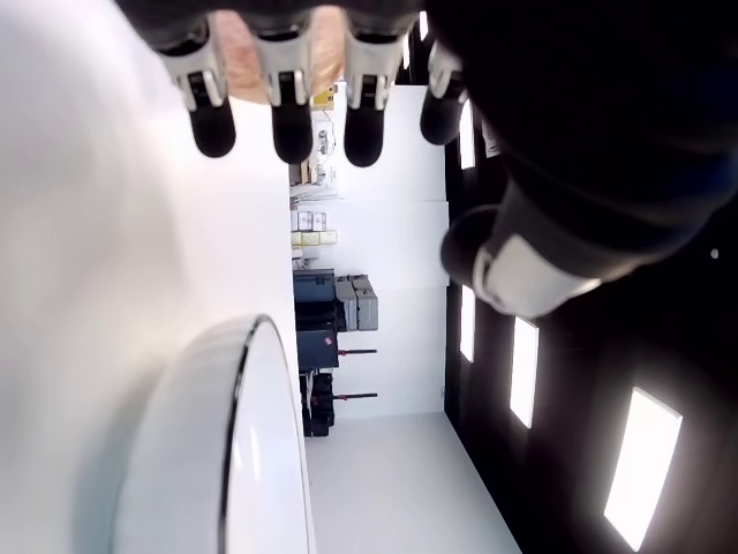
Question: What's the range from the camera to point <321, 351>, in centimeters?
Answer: That's 448.3 centimeters.

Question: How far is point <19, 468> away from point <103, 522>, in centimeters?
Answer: Around 3.8 centimeters, point to point.

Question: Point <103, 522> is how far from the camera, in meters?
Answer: That's 0.093 meters.

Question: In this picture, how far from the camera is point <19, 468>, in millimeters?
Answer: Point <19, 468> sits about 64 millimeters away.

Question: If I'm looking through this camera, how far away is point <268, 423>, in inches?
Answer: It's about 7.8 inches away.

